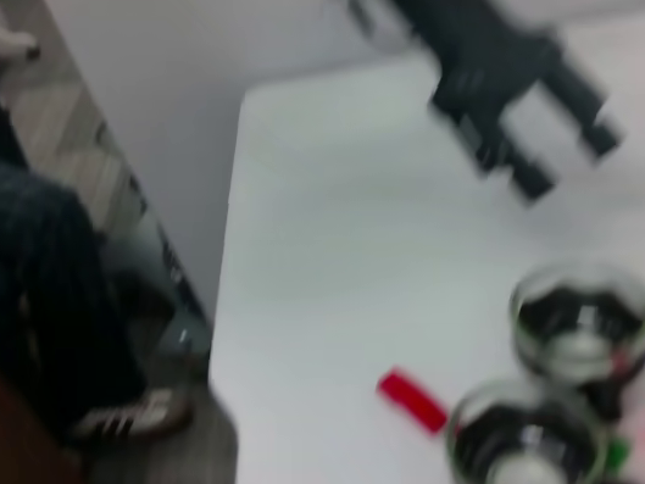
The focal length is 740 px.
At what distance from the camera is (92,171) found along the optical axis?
7.096 ft

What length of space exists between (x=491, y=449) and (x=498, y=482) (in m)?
0.017

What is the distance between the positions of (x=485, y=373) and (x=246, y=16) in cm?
47.3

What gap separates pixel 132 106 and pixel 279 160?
0.280 m

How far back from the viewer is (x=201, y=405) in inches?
55.56

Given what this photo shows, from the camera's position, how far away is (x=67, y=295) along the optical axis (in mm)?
1282

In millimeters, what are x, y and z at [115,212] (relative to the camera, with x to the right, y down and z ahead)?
(-551, -77, 1984)

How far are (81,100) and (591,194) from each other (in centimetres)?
224.7

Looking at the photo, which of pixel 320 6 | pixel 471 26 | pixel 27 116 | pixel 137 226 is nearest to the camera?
pixel 471 26

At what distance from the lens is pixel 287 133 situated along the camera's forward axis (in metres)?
0.679

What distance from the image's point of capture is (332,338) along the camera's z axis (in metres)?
0.482

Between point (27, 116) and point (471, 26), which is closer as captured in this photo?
point (471, 26)

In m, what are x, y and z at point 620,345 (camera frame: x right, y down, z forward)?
(0.166, 0.058, 0.413)

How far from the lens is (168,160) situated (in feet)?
2.963

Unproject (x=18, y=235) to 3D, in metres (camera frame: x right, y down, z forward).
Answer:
(-0.483, -0.009, 1.192)

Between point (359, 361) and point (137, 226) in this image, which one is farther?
point (137, 226)

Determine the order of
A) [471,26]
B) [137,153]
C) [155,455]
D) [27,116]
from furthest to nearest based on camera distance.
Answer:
1. [27,116]
2. [155,455]
3. [137,153]
4. [471,26]

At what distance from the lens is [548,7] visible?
29.35 inches

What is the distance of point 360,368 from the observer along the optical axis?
45.9cm

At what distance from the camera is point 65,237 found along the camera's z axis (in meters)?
1.240

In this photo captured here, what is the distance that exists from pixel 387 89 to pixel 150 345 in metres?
1.036

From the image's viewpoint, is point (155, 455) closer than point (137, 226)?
Yes

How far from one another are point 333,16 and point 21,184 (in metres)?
0.688
